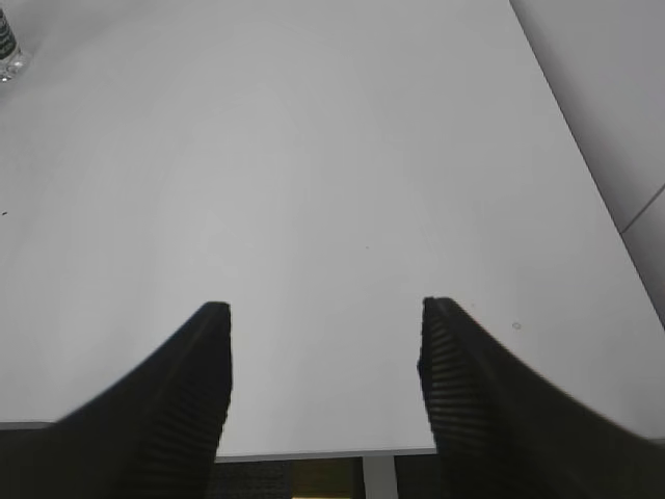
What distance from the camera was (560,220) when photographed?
16.97 inches

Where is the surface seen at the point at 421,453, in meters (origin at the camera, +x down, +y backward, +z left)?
(0.140, -0.322, -0.054)

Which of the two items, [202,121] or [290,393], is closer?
[290,393]

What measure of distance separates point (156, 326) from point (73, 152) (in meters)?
0.191

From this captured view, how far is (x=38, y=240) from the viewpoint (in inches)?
15.25

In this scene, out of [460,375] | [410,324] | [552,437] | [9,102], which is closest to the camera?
[552,437]

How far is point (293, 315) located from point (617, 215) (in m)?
0.306

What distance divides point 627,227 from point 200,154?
378mm

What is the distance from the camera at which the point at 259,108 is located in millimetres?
495

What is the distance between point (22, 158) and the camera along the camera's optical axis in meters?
0.434

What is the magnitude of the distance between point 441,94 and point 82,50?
0.371 m

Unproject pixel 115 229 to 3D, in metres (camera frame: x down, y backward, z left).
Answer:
(-0.001, -0.398, 0.170)

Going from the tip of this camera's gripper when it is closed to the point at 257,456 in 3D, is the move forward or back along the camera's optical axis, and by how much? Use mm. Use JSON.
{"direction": "forward", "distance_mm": 193}

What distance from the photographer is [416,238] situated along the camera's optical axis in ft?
1.357

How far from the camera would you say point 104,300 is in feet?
1.187

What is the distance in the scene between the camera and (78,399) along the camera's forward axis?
0.321 metres

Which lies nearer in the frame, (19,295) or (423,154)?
(19,295)

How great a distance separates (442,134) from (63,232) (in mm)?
337

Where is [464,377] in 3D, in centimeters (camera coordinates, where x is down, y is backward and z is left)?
(2.6, -8.9, -2.3)

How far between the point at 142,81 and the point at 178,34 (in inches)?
3.33

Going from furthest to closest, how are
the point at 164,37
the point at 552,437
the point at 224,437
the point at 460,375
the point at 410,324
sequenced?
the point at 164,37, the point at 410,324, the point at 224,437, the point at 460,375, the point at 552,437

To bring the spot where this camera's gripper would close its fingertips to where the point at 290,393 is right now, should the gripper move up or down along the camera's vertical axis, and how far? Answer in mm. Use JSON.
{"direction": "down", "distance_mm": 81}

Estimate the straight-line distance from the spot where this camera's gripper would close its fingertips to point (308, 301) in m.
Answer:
0.254

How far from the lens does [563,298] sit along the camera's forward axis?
1.264 feet

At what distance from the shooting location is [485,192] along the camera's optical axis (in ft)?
1.466

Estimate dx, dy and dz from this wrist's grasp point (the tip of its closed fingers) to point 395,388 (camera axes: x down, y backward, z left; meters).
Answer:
(0.079, -0.218, -0.041)
